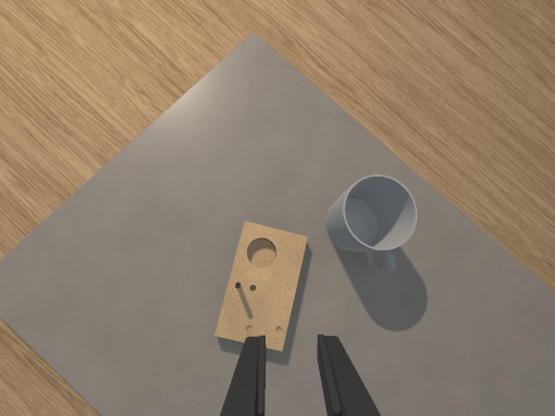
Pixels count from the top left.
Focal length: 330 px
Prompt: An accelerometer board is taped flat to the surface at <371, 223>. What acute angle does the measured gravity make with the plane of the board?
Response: Approx. 89 degrees

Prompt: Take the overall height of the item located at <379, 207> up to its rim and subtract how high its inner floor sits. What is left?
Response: Approx. 3.8 inches

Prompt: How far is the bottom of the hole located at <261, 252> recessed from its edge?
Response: Approx. 0.6 inches

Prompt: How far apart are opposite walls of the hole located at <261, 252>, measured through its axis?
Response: Approx. 1.5 inches

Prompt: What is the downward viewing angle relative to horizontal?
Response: Approx. 78 degrees

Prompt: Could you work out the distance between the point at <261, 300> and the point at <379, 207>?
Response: Approx. 8.0 inches

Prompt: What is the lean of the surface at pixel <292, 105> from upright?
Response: Approx. 90 degrees

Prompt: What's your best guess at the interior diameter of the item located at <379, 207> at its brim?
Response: Approx. 3.3 inches

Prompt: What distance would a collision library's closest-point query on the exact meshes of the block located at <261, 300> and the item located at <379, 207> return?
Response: Approx. 1.2 inches

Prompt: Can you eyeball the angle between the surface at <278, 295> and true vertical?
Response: Approx. 90 degrees

